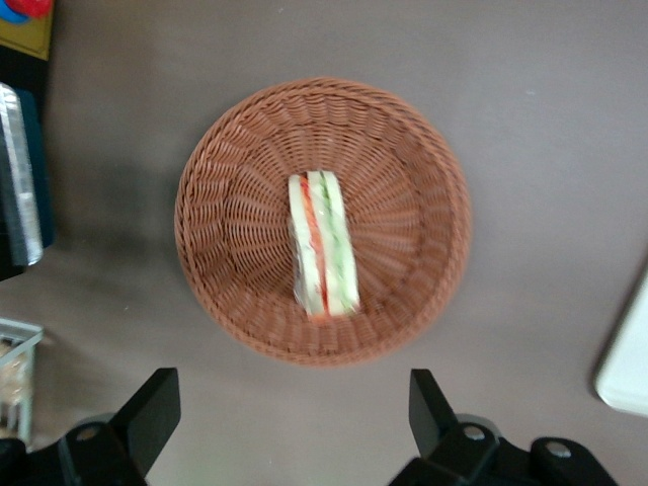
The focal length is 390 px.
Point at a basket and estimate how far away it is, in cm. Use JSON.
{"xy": [405, 182], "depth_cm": 41.9}
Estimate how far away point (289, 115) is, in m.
0.391
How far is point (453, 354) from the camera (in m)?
0.478
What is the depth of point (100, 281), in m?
0.465
